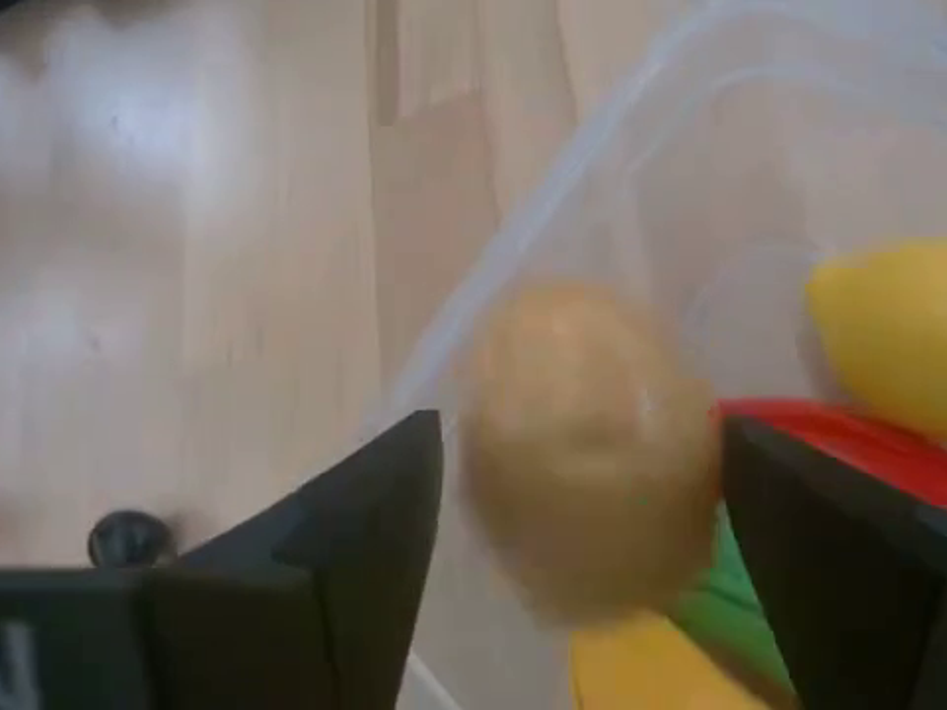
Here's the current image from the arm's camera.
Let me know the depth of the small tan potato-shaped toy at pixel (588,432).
About 10.6 centimeters
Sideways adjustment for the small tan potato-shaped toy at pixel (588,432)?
0.1 centimeters right
